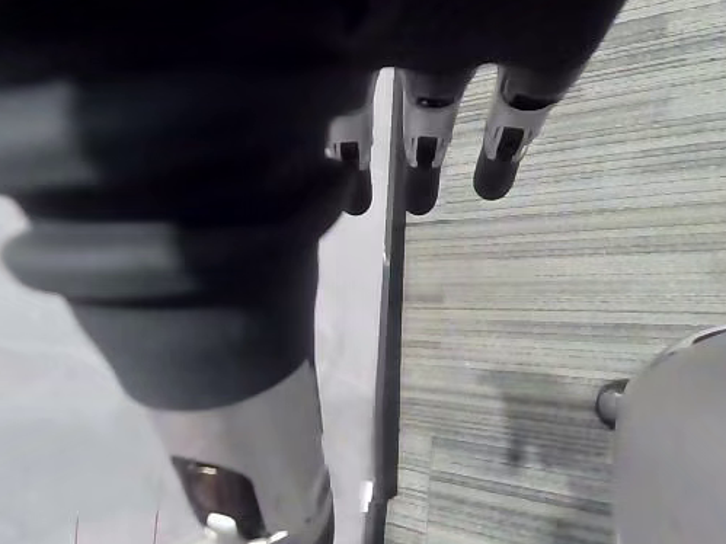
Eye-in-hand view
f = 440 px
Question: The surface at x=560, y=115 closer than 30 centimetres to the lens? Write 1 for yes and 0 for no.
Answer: 0

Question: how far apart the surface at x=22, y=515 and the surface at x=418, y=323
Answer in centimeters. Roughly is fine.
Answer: approximately 53 centimetres

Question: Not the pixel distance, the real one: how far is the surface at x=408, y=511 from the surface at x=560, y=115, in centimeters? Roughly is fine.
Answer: approximately 61 centimetres

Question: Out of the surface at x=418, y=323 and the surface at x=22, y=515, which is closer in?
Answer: the surface at x=22, y=515

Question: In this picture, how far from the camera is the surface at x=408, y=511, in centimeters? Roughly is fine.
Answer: approximately 63 centimetres

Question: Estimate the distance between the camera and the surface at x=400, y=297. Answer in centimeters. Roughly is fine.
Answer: approximately 71 centimetres

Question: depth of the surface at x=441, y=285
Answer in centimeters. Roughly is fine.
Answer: approximately 68 centimetres

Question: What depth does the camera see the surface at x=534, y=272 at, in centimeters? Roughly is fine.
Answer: approximately 61 centimetres

